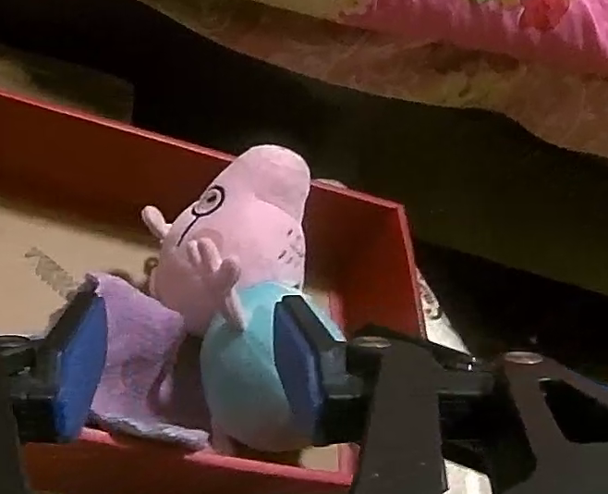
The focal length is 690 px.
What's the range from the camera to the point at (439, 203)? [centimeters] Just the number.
64.5
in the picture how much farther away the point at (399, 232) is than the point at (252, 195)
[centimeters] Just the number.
6.0
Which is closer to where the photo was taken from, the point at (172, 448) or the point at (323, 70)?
point at (172, 448)
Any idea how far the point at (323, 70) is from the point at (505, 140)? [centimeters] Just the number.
18.7
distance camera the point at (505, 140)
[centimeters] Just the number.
59.3
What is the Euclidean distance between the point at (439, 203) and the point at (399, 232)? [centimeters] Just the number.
24.7
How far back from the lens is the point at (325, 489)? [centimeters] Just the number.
29.1
